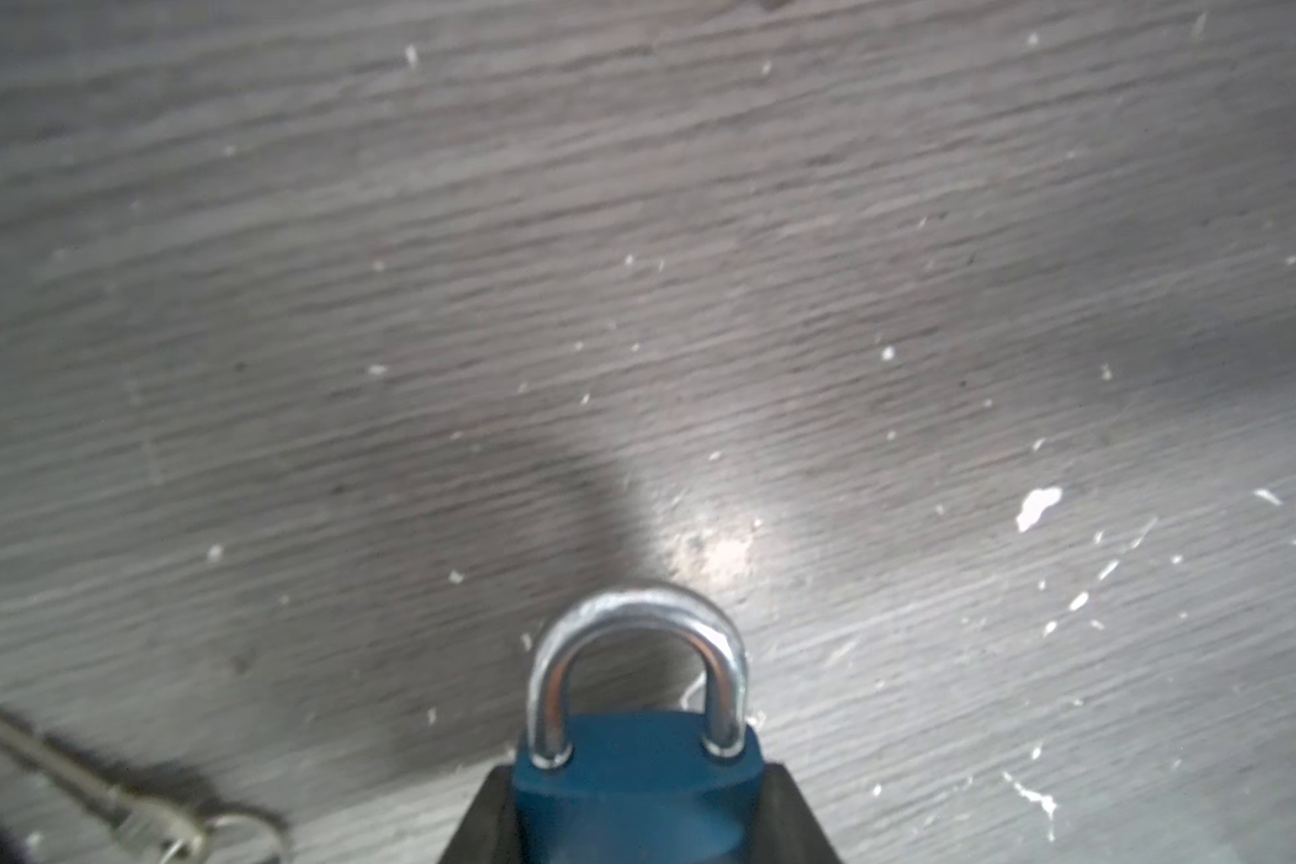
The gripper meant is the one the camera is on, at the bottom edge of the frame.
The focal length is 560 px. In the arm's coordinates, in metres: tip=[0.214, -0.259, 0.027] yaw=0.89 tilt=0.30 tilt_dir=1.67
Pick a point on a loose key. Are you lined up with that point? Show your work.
Loose key: pixel (92, 785)
Going straight down, the gripper lands at: (628, 806)
Offset right in the picture: about -0.085 m
Offset up in the picture: about 0.005 m
Picture right, in the arm's axes = (cos(yaw), sin(yaw)) = (cos(0.89), sin(0.89)) = (0.629, 0.777)
Picture up, in the arm's axes = (-sin(yaw), cos(yaw)) = (-0.777, 0.629)
Move = offset right * picture right + offset up * picture up = -0.085 * (0.629, 0.777) + 0.005 * (-0.777, 0.629) = (-0.057, -0.063) m
Target = tip + move = (0.214, -0.259) + (-0.057, -0.063) = (0.157, -0.322) m
Length of the move = sqrt((-0.057)^2 + (-0.063)^2) = 0.085 m
Lined up (within 0.02 m)? 0.085 >= 0.02, so no
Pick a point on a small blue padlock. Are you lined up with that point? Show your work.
Small blue padlock: pixel (634, 834)
Going straight down, the gripper lands at: (628, 806)
Offset right in the picture: about -0.002 m
Offset up in the picture: about 0.005 m (measured parallel to the ground, though from here the point appears below the landing spot)
Picture right, in the arm's axes = (cos(yaw), sin(yaw)) = (cos(0.89), sin(0.89)) = (0.629, 0.777)
Picture up, in the arm's axes = (-sin(yaw), cos(yaw)) = (-0.777, 0.629)
Move = offset right * picture right + offset up * picture up = -0.002 * (0.629, 0.777) + 0.005 * (-0.777, 0.629) = (-0.005, 0.002) m
Target = tip + move = (0.214, -0.259) + (-0.005, 0.002) = (0.209, -0.257) m
Length of the move = sqrt((-0.005)^2 + 0.002^2) = 0.005 m
Lined up (within 0.02 m)? 0.005 < 0.02, so yes
